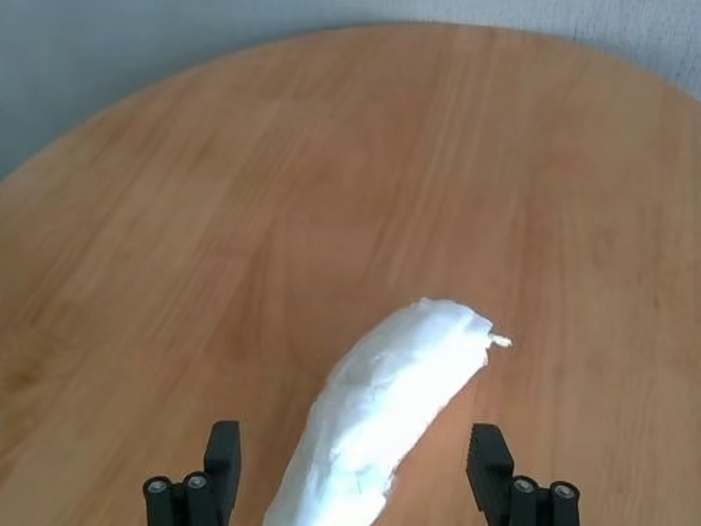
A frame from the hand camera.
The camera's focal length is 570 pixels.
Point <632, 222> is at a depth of 0.321 m.
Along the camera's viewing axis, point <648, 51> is 0.431 m out.
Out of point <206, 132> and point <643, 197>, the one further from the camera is point <206, 132>.
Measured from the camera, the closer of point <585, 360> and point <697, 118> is point <585, 360>.
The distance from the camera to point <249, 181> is 0.413 m.
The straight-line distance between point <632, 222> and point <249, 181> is 0.247 m.
